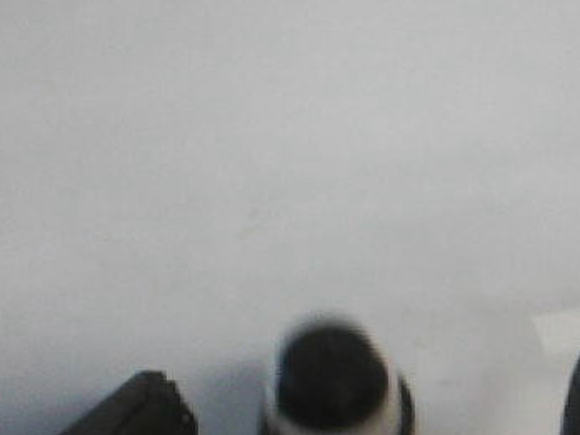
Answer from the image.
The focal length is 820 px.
How far is point (220, 144) from me, looking through this camera? Measure in centimeters. Return JSON.
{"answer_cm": 17.1}

Say the depth of point (255, 207). Measure in centimeters. Return JSON.
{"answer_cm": 16.9}

7 centimetres — is point (159, 159) closer than that to the camera? Return JSON.
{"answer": false}

What's the distance to point (42, 272) from the camera position? Measure in centimeters. Return JSON.
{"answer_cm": 16.9}

depth from camera for point (184, 155)
Measure in centimeters. Return JSON.
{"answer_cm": 17.1}

Tell me how far it is between point (220, 144) and point (159, 159). Measure in centimeters. Return JSON.
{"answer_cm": 1.3}

